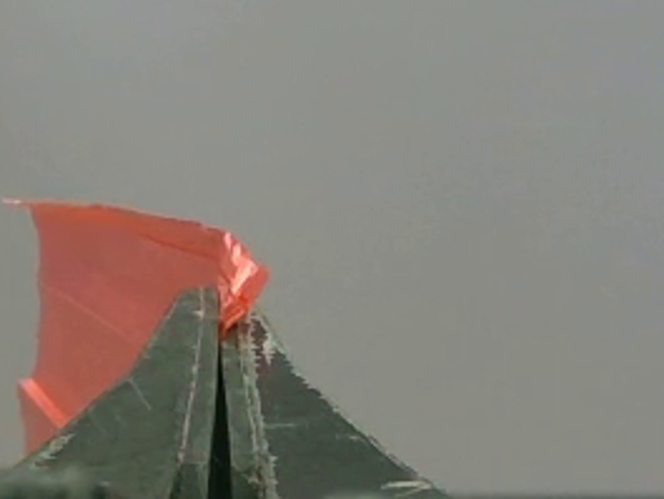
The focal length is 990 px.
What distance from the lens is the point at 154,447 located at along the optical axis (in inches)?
3.41

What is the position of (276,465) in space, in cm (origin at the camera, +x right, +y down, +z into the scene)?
(-0.5, 1.8, 8.4)

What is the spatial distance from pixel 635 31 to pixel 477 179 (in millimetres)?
106

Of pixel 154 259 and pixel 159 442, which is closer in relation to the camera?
pixel 159 442

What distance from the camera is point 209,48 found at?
611mm

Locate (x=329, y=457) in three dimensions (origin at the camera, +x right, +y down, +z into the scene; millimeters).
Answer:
(0, 18, 86)

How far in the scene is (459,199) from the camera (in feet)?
1.740

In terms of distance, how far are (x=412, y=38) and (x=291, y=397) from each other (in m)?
0.459

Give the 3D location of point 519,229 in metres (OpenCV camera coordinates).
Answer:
(0.094, -0.011, 0.514)

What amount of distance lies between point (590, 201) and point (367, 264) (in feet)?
0.426

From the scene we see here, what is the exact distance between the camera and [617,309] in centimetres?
49.0

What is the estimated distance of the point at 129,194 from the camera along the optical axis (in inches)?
25.62

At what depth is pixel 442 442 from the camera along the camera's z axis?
541 mm

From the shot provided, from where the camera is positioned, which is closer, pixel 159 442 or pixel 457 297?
pixel 159 442

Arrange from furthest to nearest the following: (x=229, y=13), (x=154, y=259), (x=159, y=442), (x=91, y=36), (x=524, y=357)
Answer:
(x=91, y=36), (x=229, y=13), (x=524, y=357), (x=154, y=259), (x=159, y=442)

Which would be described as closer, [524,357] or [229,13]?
[524,357]

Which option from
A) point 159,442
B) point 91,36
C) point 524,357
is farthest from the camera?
point 91,36

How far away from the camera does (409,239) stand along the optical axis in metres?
0.547

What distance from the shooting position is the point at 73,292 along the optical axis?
0.190m

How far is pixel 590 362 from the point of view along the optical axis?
497 mm

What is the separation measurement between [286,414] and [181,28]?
556 mm

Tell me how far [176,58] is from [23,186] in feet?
0.548

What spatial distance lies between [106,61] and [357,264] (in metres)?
0.232
